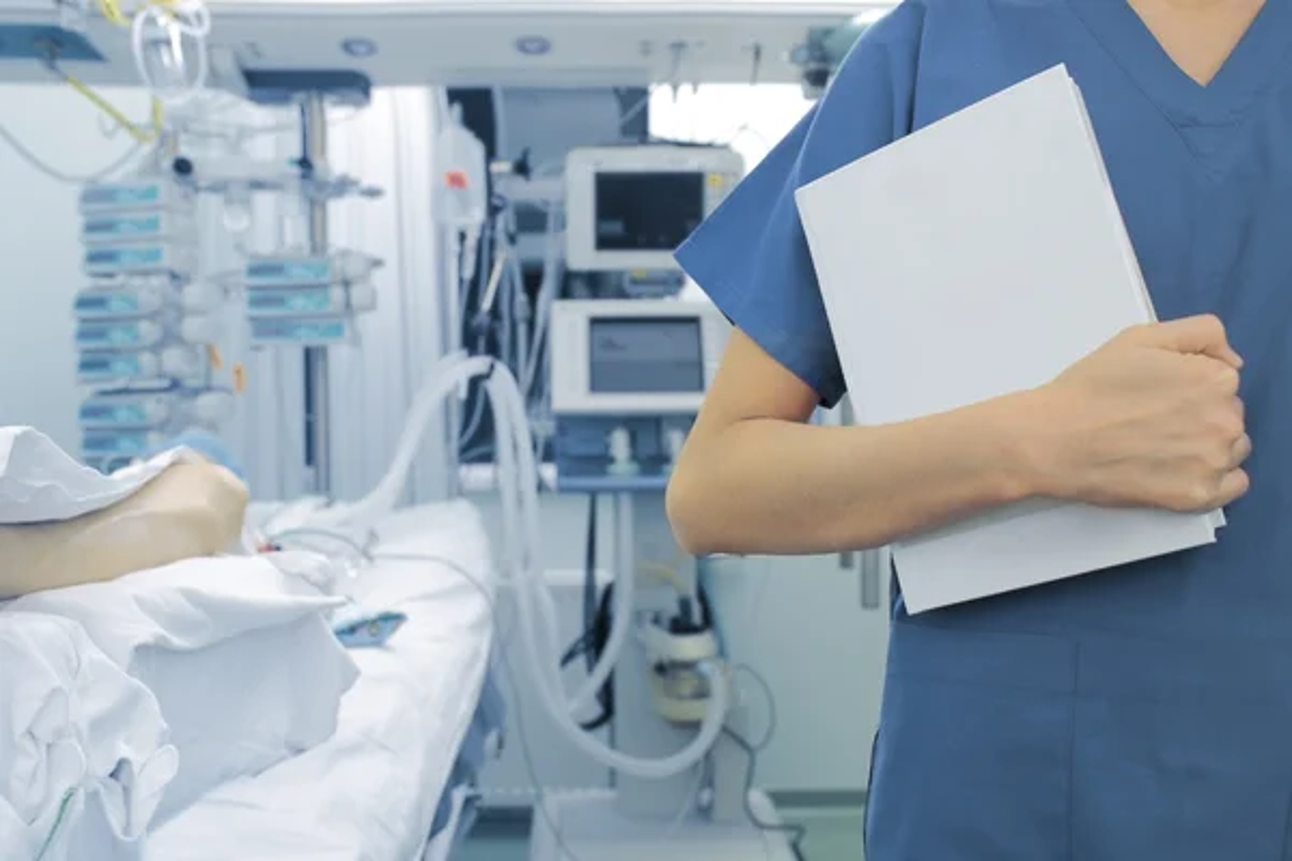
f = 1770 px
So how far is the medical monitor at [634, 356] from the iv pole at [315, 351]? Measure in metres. That's roughly 0.729 m.
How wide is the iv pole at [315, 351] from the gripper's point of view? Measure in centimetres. Probably around 3.6 cm.
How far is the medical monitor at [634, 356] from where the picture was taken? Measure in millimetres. 3457 mm or so.
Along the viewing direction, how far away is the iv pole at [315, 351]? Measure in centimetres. Somewhere near 373.5 cm.
